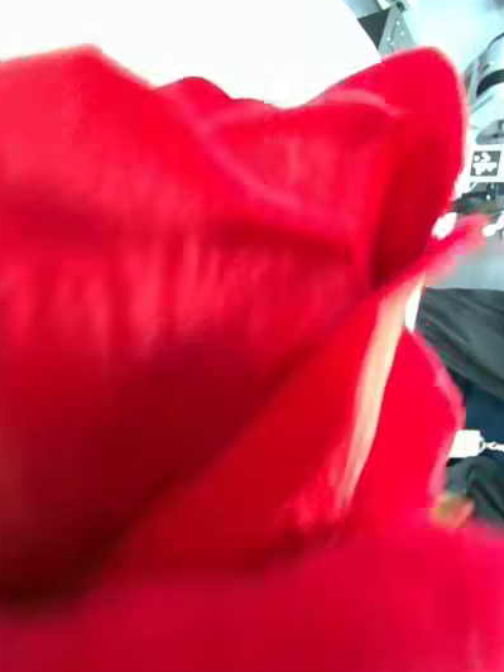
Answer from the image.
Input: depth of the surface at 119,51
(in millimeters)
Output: 219 mm
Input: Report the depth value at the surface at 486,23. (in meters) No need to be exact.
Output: 2.45 m
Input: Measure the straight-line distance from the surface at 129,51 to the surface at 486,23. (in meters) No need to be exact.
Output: 2.89 m
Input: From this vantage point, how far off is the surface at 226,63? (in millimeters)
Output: 271 mm
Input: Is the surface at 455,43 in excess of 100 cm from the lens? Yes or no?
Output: Yes
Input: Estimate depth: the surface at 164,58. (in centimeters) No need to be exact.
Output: 24 cm
